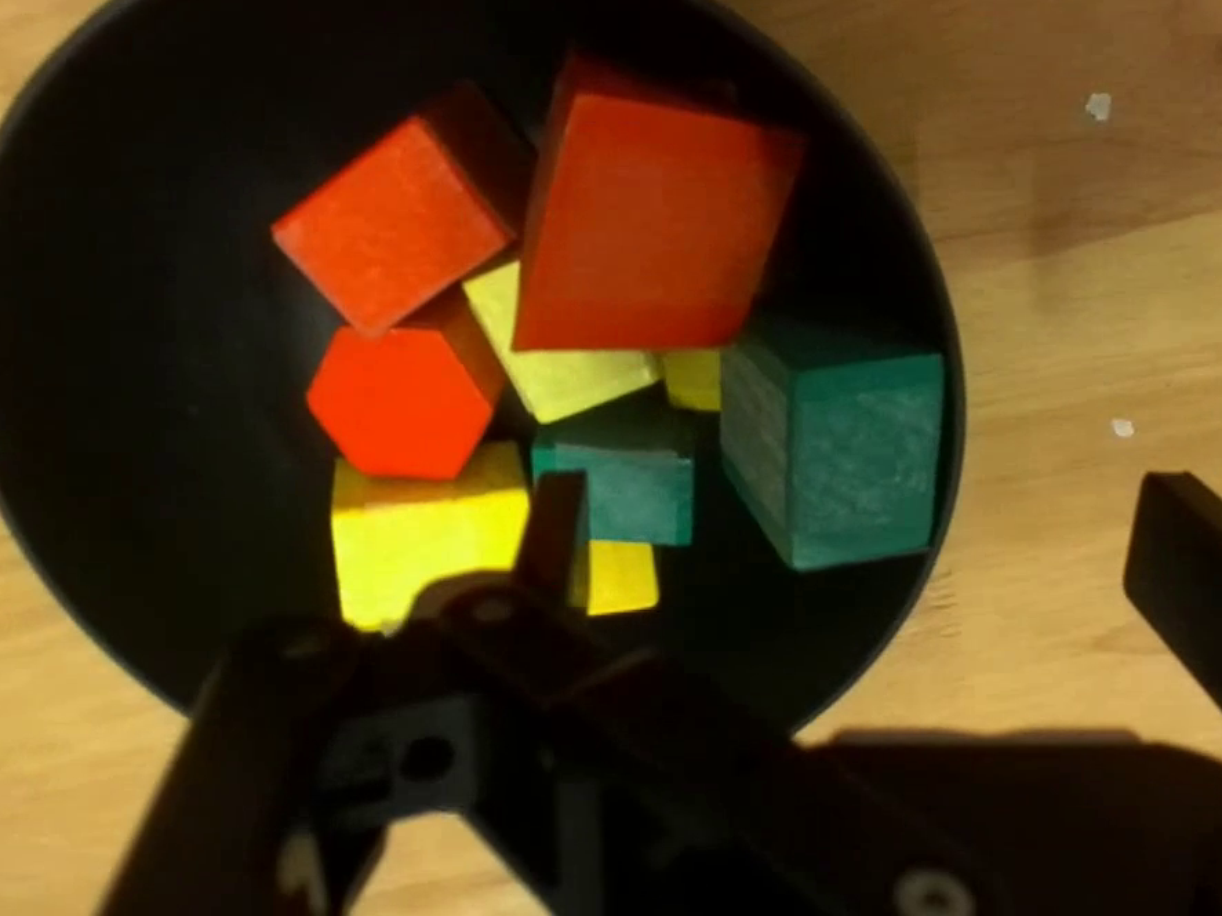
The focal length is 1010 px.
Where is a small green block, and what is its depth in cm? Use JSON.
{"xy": [643, 495], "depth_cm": 21.3}
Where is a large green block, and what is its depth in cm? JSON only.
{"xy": [864, 461], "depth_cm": 17.0}
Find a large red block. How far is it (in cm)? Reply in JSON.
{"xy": [657, 218], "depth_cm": 16.0}
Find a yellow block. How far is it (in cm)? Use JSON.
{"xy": [429, 549], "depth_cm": 21.4}
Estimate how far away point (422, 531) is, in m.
0.212
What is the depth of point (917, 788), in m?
0.088
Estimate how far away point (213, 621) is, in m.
0.215
